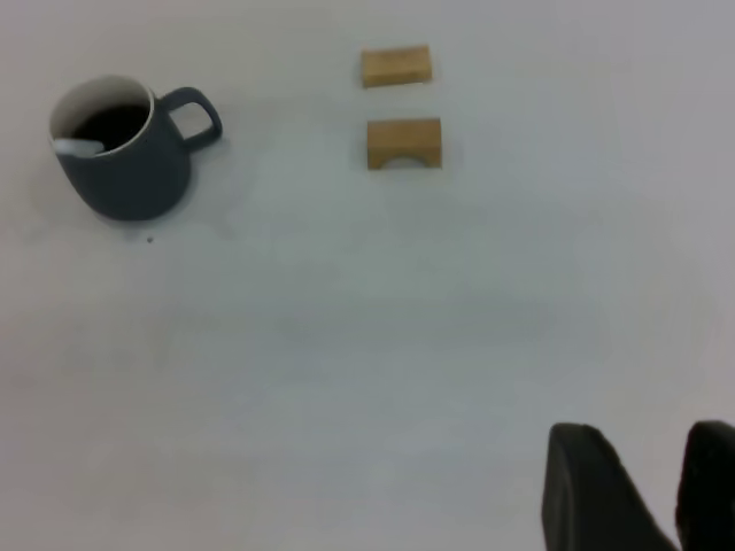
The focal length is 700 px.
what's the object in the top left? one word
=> Mug
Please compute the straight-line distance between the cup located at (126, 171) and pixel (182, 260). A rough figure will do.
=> I get 8cm.
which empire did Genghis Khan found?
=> Genghis Khan founded the Mongol Empire in 1206.
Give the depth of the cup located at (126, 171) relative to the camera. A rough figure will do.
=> Looks like 52cm.
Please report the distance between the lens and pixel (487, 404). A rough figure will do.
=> It's 48cm away.
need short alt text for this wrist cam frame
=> Dark mug and two wooden blocks, gripper at lower right
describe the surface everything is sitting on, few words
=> Plain, smooth pale grey surface
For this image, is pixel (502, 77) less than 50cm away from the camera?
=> No
